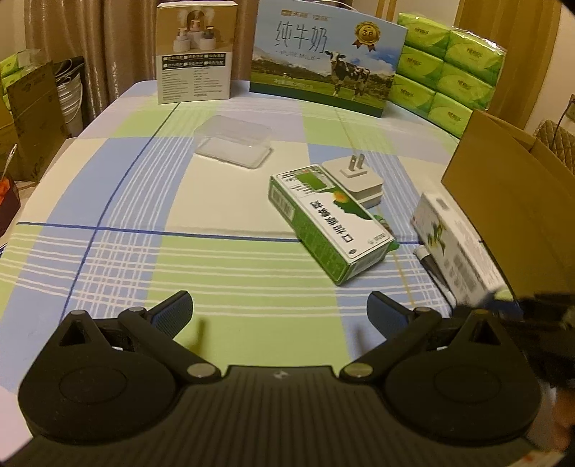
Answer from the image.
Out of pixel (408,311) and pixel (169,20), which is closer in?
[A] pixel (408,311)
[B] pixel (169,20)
[A] pixel (408,311)

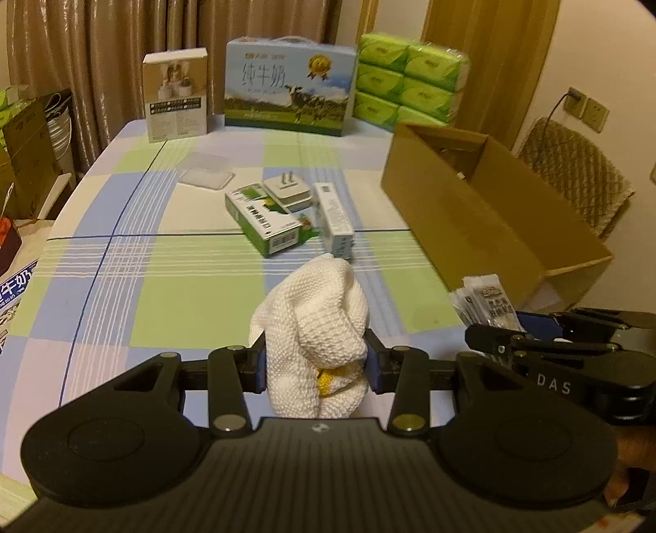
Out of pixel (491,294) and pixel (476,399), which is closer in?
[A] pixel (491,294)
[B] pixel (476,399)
[B] pixel (476,399)

